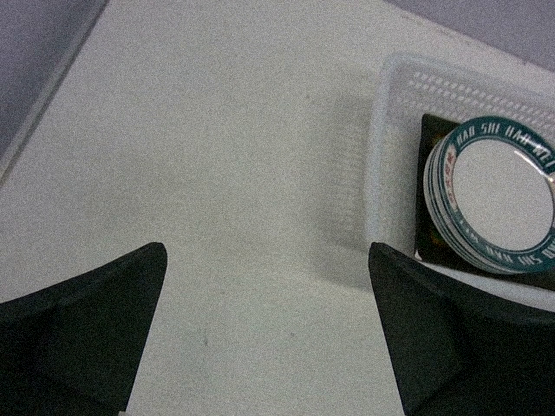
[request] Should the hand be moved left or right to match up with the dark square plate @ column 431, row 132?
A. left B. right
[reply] B.
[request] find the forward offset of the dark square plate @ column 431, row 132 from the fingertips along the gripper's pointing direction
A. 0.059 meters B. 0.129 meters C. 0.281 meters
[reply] C.
